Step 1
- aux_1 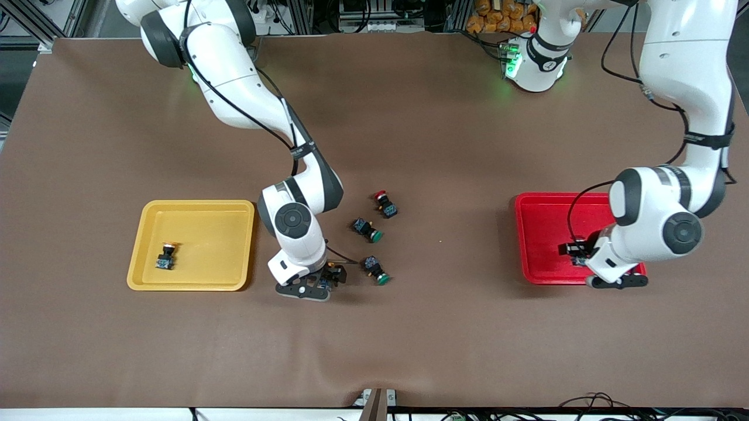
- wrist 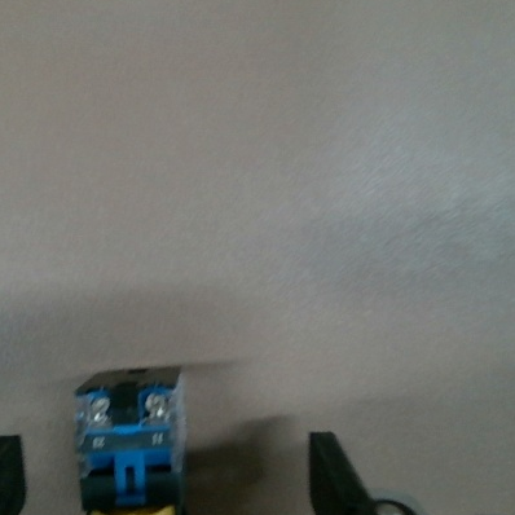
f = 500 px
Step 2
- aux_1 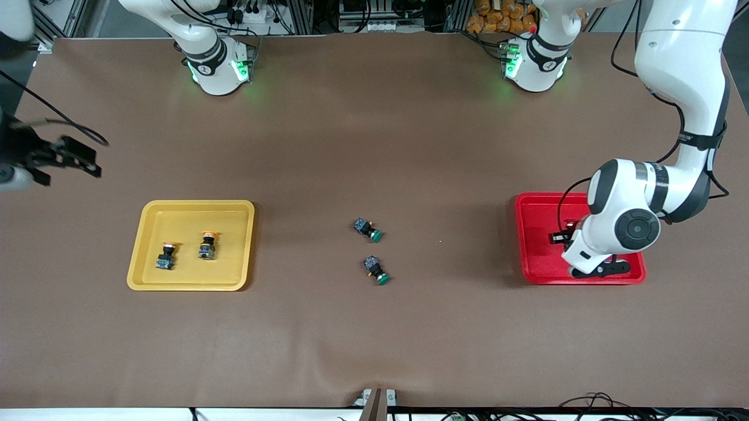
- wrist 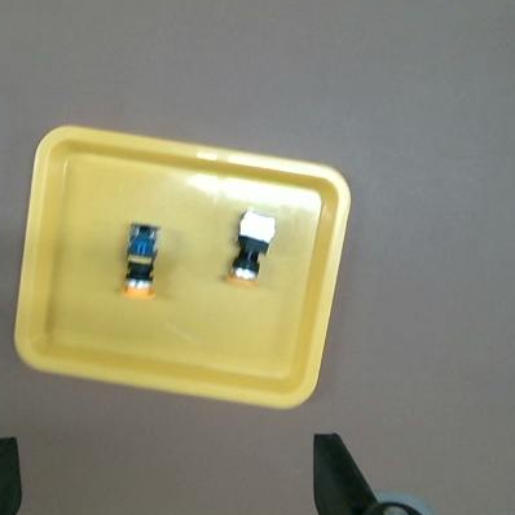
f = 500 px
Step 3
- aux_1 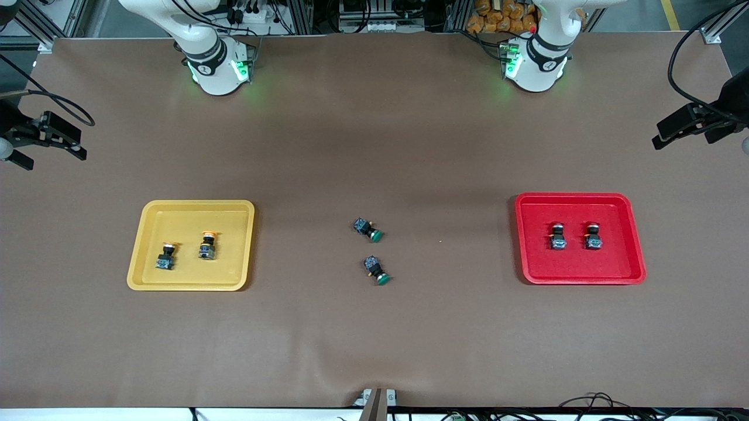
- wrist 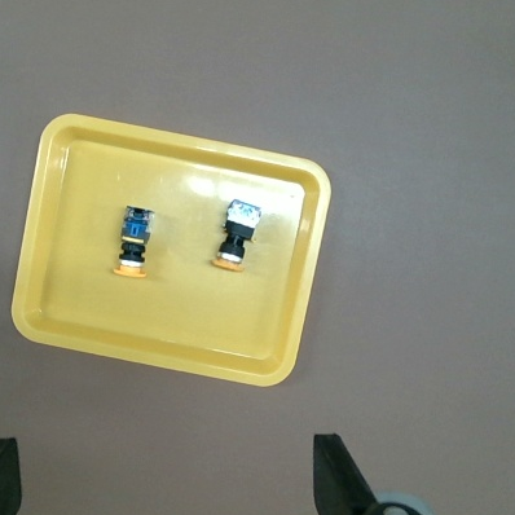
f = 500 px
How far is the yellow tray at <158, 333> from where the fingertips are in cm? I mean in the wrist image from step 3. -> 43.9 cm.
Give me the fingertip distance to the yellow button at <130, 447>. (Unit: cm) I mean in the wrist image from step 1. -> 2.4 cm.
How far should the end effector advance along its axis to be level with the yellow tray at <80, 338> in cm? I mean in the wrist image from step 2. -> 40.1 cm.
